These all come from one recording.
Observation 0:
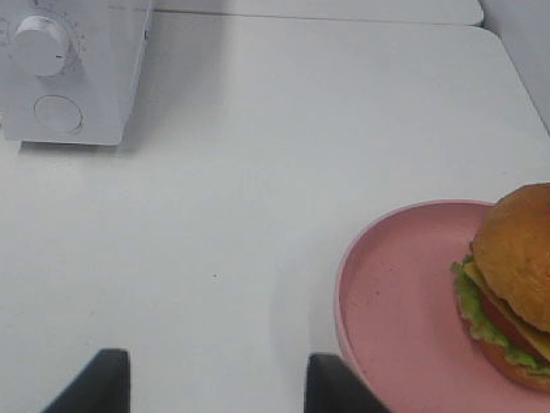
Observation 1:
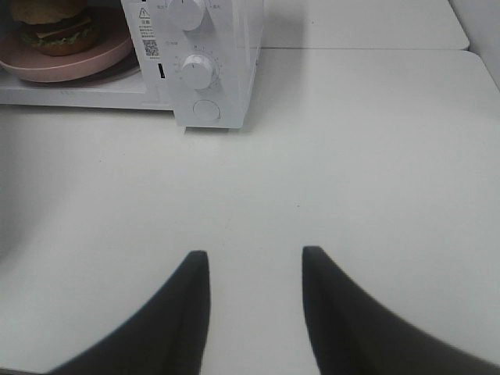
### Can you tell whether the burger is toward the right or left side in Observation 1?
left

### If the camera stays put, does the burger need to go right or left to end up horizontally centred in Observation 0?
left

